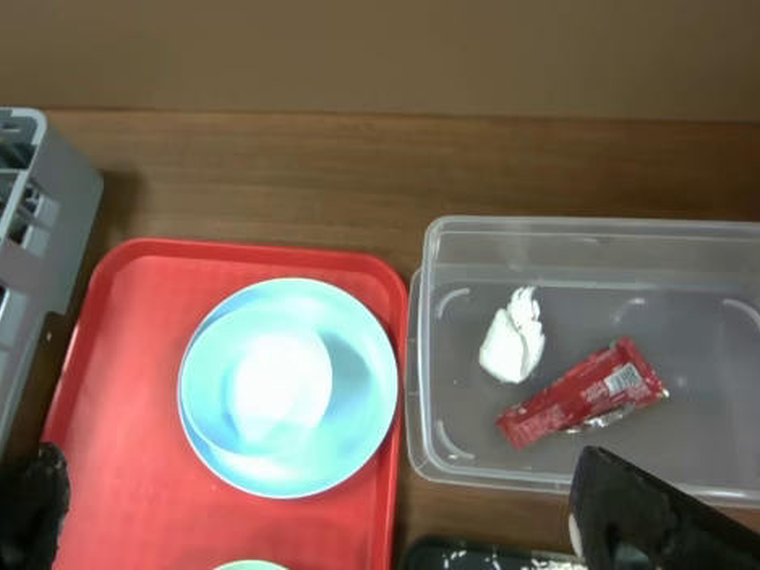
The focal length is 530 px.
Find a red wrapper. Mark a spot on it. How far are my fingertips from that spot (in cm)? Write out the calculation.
Where the fingertips would meet: pixel (318, 469), depth: about 9.5 cm
Red wrapper: pixel (613, 381), depth: about 41.6 cm
Ahead = object depth - fingertip depth = 41.6 - 9.5 = 32.1 cm
Right of the fingertips: about 23.4 cm
Down from the fingertips: about 4.9 cm
Distance = sqrt(ahead^2 + right^2 + down^2) = sqrt(32.1^2 + 23.4^2 + 4.9^2) = 40.0 cm
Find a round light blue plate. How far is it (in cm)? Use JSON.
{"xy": [297, 473], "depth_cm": 42.4}
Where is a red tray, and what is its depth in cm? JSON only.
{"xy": [159, 518], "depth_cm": 42.4}
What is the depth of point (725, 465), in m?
0.399
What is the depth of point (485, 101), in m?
0.535
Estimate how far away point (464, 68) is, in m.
0.501
